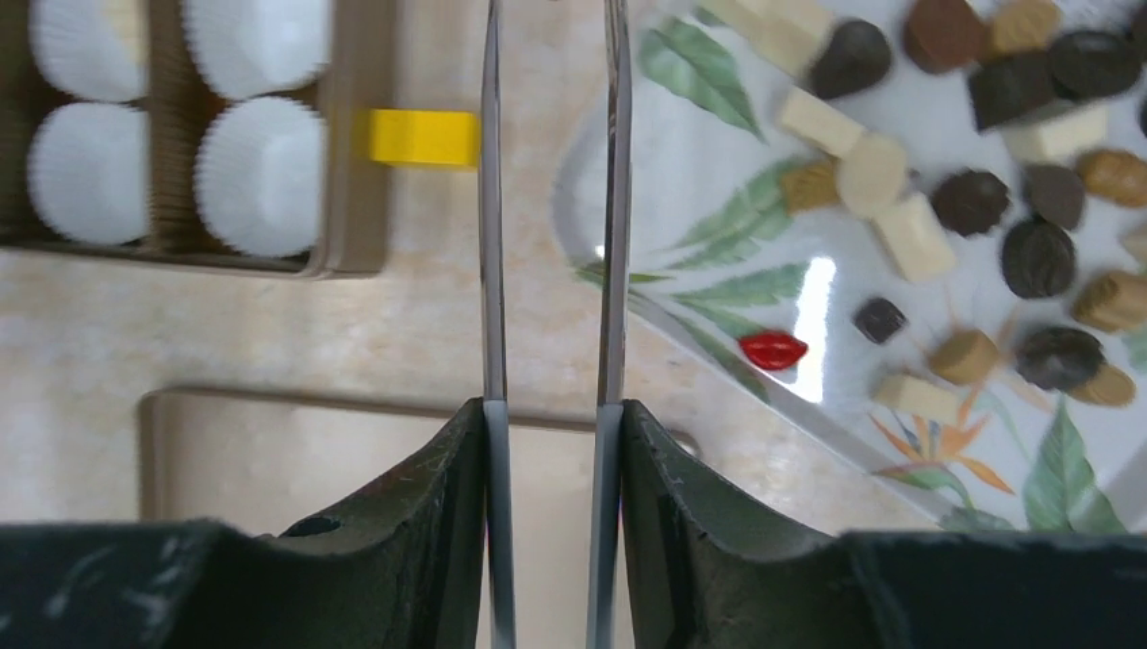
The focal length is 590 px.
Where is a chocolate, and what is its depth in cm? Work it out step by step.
Pixel: (1036, 258)
Endpoints: (1038, 217), (1038, 298)
Size in the image = 298 - 217 = 81 px
True size ~ 3.5 cm
Depth = focal length * true size / size in the image = 590 * 3.5 / 81 = 25.5 cm
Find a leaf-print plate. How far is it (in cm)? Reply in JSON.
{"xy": [705, 162], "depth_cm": 27.9}
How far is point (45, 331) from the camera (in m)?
0.354
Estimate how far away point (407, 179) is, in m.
0.309
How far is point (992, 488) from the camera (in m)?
0.276
